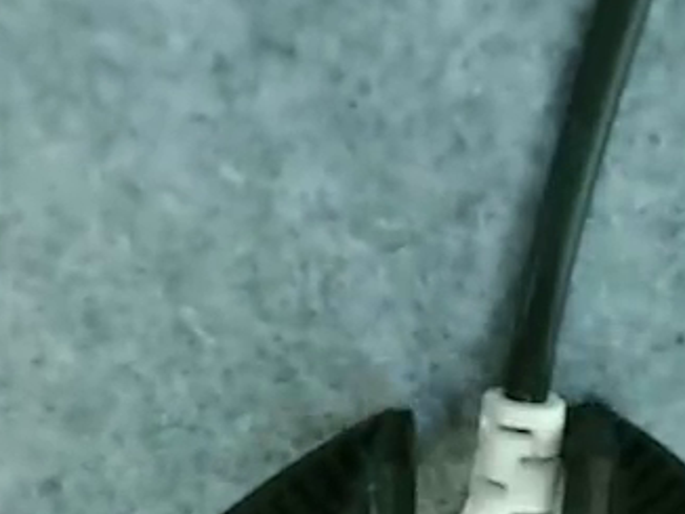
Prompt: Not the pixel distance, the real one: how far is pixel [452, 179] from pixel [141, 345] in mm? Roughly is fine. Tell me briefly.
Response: Roughly 42 mm.

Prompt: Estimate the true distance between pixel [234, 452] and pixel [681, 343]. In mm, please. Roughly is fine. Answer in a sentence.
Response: I get 56 mm.

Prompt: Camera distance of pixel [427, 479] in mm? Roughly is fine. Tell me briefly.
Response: Maybe 118 mm.

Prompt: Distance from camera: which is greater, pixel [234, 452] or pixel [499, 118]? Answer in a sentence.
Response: Pixel [234, 452] is deeper.

